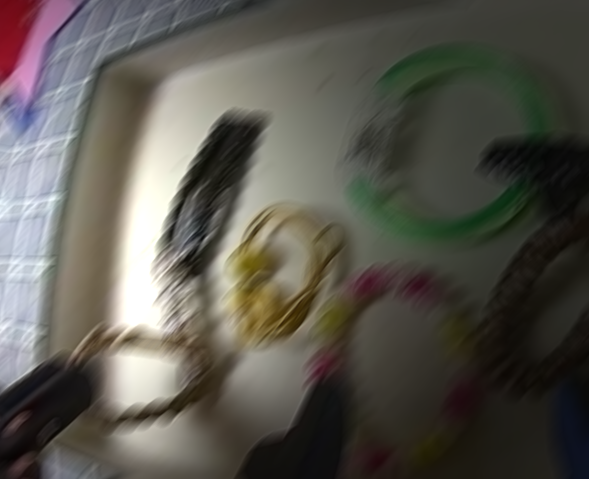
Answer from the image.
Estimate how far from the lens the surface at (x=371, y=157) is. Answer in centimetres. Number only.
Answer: 21.3
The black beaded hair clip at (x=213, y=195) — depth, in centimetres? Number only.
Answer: 25.6
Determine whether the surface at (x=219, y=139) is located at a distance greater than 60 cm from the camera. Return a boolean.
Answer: False
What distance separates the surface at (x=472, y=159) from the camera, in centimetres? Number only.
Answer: 20.1
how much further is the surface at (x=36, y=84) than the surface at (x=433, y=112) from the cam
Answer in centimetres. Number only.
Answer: 21.1
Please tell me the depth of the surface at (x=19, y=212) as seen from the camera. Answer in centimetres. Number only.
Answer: 38.2
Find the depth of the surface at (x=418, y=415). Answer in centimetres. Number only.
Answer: 18.7
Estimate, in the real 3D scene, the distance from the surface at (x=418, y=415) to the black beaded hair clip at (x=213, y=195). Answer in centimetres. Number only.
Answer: 13.3
